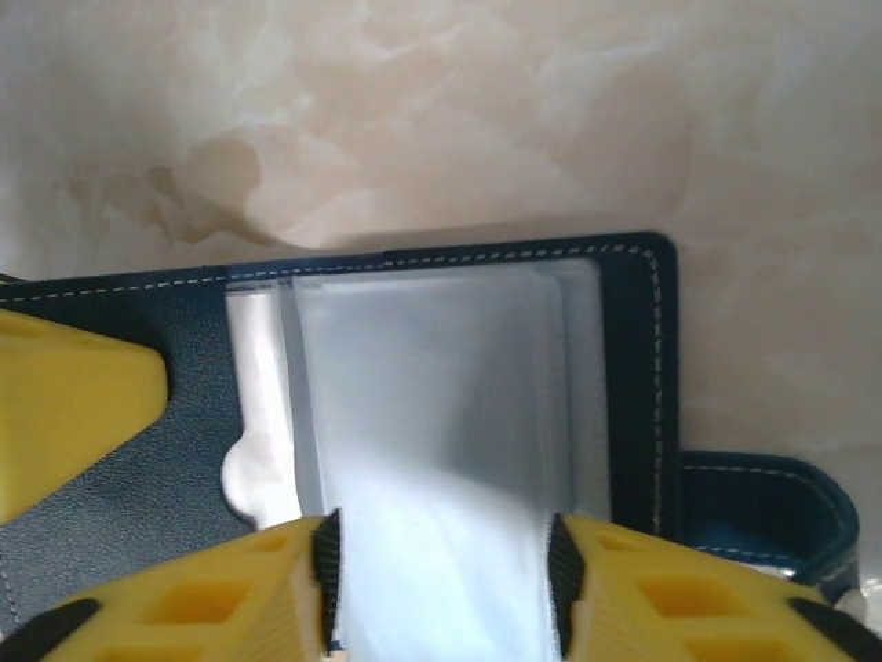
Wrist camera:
Operator: How far is the wallet at [538, 348] in front of your fingers, counting only the direction they point (inches)? Round it.
Robot: It's 1 inch.
Operator: Is the pointing axis of your fingers within 0.66 inches of the wallet at [538, 348]?
Robot: No
Operator: the depth at the card holder at [148, 506] (inches)? Round it.
Robot: Maybe 6 inches.
Operator: Which way, and how far, should the hand shift sideways to be centered on the card holder at [148, 506] (inches)? Round it.
Robot: Roughly 3 inches left.
